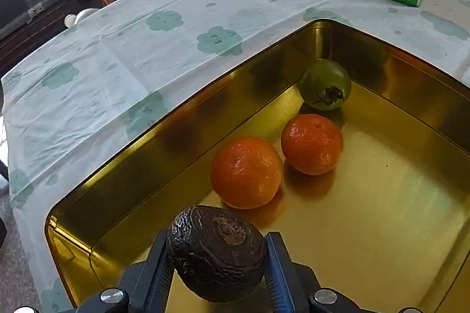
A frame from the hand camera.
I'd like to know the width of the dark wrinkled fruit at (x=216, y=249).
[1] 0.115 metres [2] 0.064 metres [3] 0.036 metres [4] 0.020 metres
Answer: 3
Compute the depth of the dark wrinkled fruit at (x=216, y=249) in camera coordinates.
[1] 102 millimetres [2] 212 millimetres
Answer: 1
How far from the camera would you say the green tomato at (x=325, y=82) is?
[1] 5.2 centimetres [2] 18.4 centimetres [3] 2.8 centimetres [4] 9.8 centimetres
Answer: 2
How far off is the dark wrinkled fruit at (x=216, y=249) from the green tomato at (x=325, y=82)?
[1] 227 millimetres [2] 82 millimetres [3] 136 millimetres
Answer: 3
